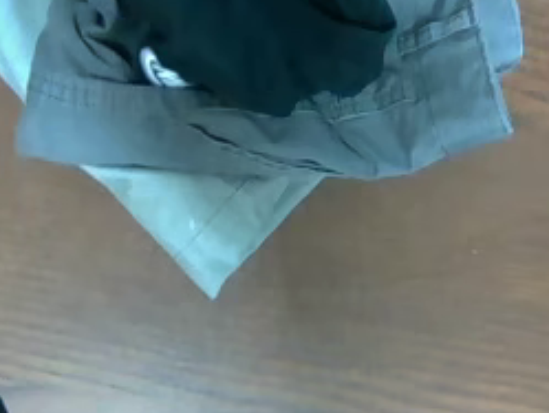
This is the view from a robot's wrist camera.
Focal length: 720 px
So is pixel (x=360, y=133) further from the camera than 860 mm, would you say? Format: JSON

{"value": false}

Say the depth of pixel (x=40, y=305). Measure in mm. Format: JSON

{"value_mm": 400}

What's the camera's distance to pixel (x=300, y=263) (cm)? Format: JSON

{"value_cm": 41.4}

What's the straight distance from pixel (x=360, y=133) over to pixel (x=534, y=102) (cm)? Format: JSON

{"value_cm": 14.7}

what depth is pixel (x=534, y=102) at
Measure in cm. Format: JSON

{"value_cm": 44.3}

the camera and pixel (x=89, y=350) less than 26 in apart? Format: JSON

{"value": true}

